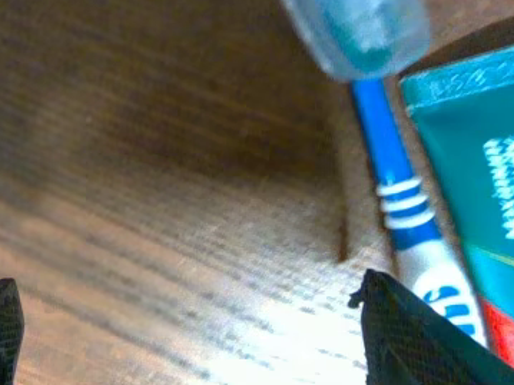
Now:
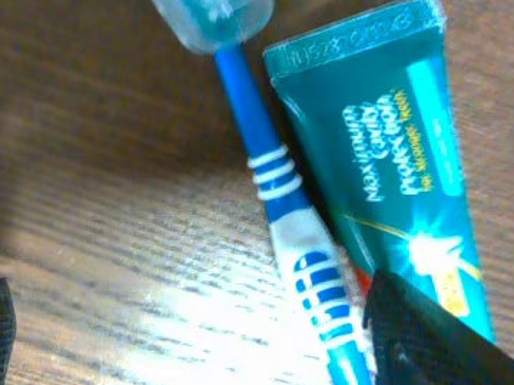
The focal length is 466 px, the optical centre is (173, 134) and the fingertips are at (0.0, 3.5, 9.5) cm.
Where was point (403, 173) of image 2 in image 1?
out of view
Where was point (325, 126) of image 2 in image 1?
[463, 158]
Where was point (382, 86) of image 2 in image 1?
out of view
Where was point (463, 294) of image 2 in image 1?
out of view
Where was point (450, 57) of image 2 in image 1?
out of view
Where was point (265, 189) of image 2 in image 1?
[394, 218]
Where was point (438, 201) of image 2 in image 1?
out of view
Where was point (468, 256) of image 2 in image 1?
out of view
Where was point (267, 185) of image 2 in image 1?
[396, 214]
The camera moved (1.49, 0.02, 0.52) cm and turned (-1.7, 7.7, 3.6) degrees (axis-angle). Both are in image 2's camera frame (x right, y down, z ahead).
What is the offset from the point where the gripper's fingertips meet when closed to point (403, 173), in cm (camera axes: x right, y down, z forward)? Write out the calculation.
Same point in image 1: out of view, so can't triangulate
Depth by eye: about 9.3 cm
Right of the camera = (x - centre x) * depth / focal length = (403 - 173) * 9.3 / 466 = 4.6 cm
Down from the camera = (y - centre y) * depth / focal length = (173 - 134) * 9.3 / 466 = 0.8 cm
Offset = (right, down, depth) - fingertips = (4.6, 0.8, 9.3) - (0.0, 3.5, 9.5) = (4.6, -2.7, -0.2) cm
Between the fingers? no
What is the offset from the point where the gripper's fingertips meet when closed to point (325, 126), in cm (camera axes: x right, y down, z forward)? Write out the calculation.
Same point in image 1: (463, 158)
Lens distortion: small
Corrected for the turn = (463, 158) rotated by (1.7, -7.7, -3.6) degrees = (383, 128)
Shift in x = 383 - 325 = 58 px
Pixels from centre = 383 - 173 = 210 px
Depth = (focal length * move right - pixels from centre * move ahead) / shift = (466 * 1.49 - 210 * 0.52) / 58 = (694.34 - 109.2) / 58 = 585.14 / 58 = 10.1 cm
Right of the camera = (x - centre x) * depth / focal length = (325 - 173) * 10.1 / 466 = 3.3 cm
Down from the camera = (y - centre y) * depth / focal length = (126 - 134) * 10.1 / 466 = -0.2 cm
Offset = (right, down, depth) - fingertips = (3.3, -0.2, 10.1) - (0.0, 3.5, 9.5) = (3.3, -3.7, 0.6) cm
Between the fingers? no
